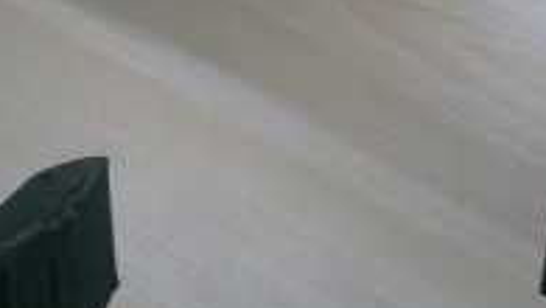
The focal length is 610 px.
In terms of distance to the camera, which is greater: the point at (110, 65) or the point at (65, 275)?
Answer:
The point at (110, 65).
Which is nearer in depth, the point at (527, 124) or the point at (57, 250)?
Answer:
The point at (57, 250).
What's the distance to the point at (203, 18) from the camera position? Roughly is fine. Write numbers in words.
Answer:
Nineteen centimetres.
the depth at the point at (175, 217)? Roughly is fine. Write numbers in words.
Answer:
Fifteen centimetres.
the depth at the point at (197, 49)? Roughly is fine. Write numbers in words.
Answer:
Nineteen centimetres.
